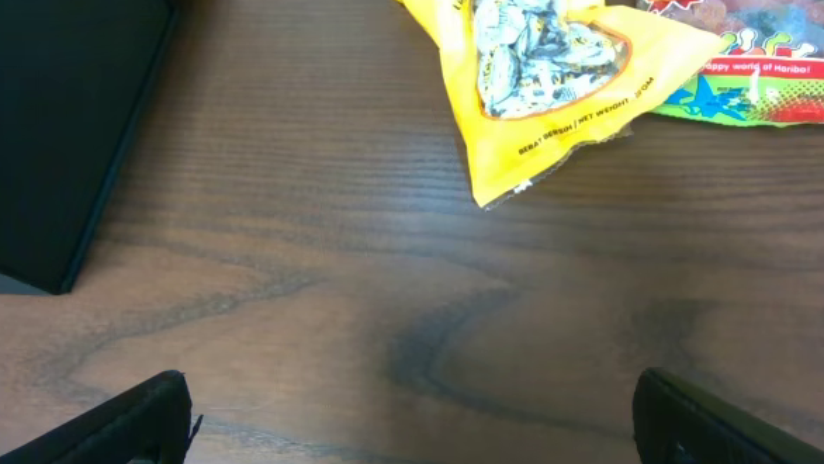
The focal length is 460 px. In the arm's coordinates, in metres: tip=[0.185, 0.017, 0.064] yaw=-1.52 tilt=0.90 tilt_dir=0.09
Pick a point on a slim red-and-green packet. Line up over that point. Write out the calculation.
Slim red-and-green packet: at (779, 80)
Spot straight below the gripper: (414, 433)
Offset right in the image ≈ 0.161 m
Offset up in the image ≈ 0.143 m
Image right, in the arm's axes = (cos(yaw), sin(yaw)) = (cos(-1.52), sin(-1.52)) = (0.051, -0.999)
Image up, in the arm's axes = (-sin(yaw), cos(yaw)) = (0.999, 0.051)
Move = offset right × image right + offset up × image up = 0.161 × (0.051, -0.999) + 0.143 × (0.999, 0.051) = (0.151, -0.154) m
Goal = tip + move = (0.185, 0.017) + (0.151, -0.154) = (0.336, -0.137) m
Length of the move = √(0.151² + (-0.154)²) = 0.216 m
Already lined up (within 0.02 m)? 0.216 ≥ 0.02, so no
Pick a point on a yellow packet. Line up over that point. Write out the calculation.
Yellow packet: at (529, 41)
Spot straight below the gripper: (414, 433)
Offset right in the image ≈ 0.050 m
Offset up in the image ≈ 0.151 m
Image right, in the arm's axes = (cos(yaw), sin(yaw)) = (cos(-1.52), sin(-1.52)) = (0.051, -0.999)
Image up, in the arm's axes = (-sin(yaw), cos(yaw)) = (0.999, 0.051)
Move = offset right × image right + offset up × image up = 0.050 × (0.051, -0.999) + 0.151 × (0.999, 0.051) = (0.153, -0.042) m
Goal = tip + move = (0.185, 0.017) + (0.153, -0.042) = (0.338, -0.025) m
Length of the move = √(0.153² + (-0.042)²) = 0.159 m
Already lined up (within 0.02 m)? 0.159 ≥ 0.02, so no
